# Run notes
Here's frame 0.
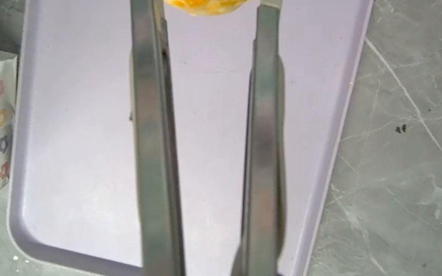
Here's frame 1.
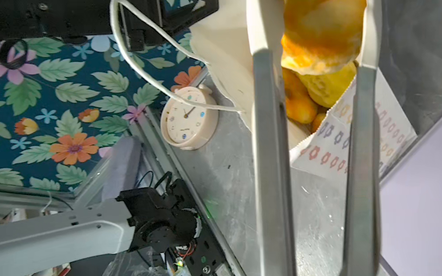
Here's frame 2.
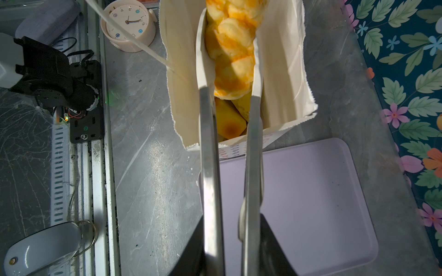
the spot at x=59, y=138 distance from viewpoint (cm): 37.4
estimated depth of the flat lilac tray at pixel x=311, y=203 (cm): 37.1
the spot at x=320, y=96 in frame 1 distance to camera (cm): 41.6
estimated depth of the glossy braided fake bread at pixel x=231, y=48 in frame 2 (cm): 12.6
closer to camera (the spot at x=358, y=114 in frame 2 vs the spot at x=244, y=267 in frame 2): spot at x=244, y=267 in frame 2
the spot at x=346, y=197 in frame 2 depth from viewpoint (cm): 37.7
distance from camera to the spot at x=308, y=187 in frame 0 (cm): 31.4
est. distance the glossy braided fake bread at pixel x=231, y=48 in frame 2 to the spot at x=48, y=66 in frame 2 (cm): 35.0
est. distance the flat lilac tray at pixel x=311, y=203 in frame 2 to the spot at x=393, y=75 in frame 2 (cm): 38.3
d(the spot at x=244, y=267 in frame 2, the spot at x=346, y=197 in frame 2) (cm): 42.4
